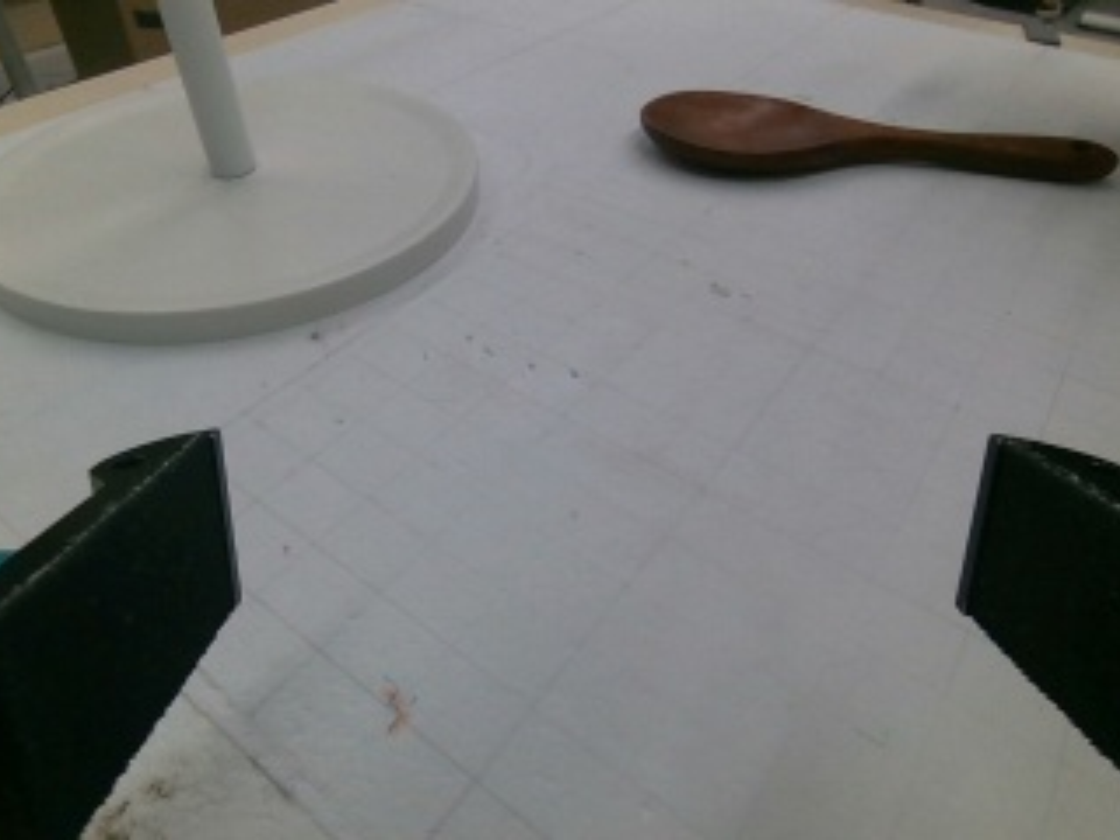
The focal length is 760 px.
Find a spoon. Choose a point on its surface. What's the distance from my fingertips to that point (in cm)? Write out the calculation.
Where the fingertips would meet: pixel (586, 470), depth ≈ 11.4 cm
Spoon: pixel (862, 141), depth ≈ 34.9 cm
Ahead = object depth - fingertip depth = 34.9 - 11.4 = 23.5 cm
Right of the fingertips ≈ 14.8 cm
Down from the fingertips ≈ -13.6 cm
Distance = √(ahead² + right² + down²) = √(23.5² + 14.8² + (-13.6)²) = 30.9 cm
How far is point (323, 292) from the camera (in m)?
0.261
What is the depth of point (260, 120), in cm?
35.9
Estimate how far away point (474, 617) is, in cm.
18.1
